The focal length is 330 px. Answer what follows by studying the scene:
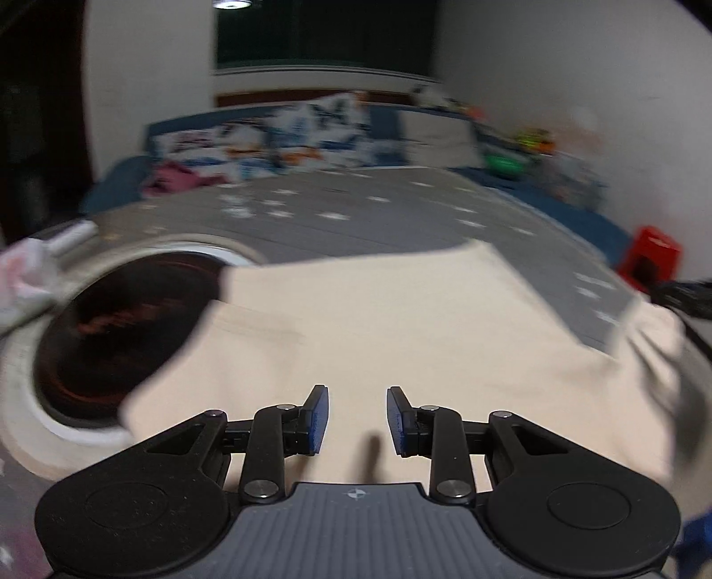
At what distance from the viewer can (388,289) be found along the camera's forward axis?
0.937ft

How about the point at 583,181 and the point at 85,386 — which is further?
the point at 583,181

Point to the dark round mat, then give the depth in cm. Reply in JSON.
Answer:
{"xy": [111, 330], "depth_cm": 23.4}

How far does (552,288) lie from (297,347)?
0.917 ft

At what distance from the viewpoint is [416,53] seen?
2343mm

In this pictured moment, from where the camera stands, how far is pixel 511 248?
0.387 m

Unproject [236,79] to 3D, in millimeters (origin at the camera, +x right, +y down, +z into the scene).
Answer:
(-839, -1602, 1743)

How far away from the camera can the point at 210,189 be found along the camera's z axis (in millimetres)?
491

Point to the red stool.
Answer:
[654,258]

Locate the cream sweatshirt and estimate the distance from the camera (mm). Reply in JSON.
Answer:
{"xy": [401, 330], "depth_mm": 247}

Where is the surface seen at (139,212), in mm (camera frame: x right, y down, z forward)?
(-346, -159, 423)

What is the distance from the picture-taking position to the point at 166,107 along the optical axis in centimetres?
135.4

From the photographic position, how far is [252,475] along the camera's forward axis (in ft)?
0.207

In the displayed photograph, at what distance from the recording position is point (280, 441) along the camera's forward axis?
0.273 ft

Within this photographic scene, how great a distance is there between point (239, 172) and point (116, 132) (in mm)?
859

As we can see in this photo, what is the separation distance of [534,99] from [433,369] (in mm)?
2503

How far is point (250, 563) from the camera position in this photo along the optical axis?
0.037 metres

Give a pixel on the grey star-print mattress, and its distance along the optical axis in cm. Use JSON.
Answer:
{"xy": [356, 223], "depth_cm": 40.1}

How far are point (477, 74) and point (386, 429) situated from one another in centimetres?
297.2

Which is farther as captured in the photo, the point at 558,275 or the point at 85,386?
the point at 558,275

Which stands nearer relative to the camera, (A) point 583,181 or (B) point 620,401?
(B) point 620,401
